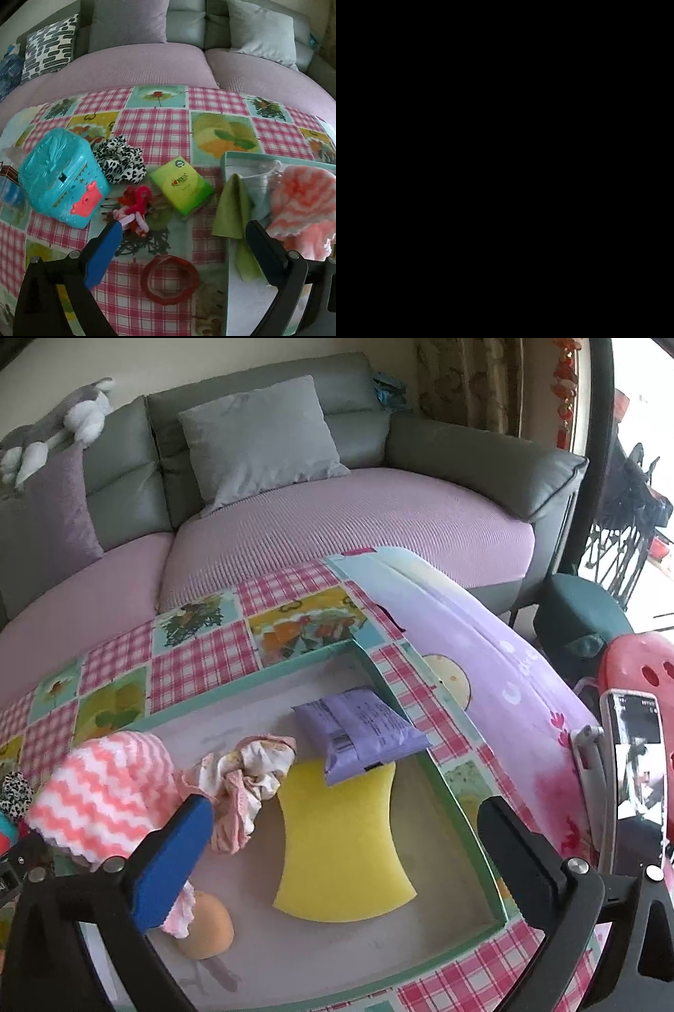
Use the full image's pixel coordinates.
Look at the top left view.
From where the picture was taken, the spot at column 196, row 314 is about 11.1 cm away.
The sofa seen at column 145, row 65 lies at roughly 41.6 cm from the camera.
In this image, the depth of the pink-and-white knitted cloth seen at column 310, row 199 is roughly 9.7 cm.
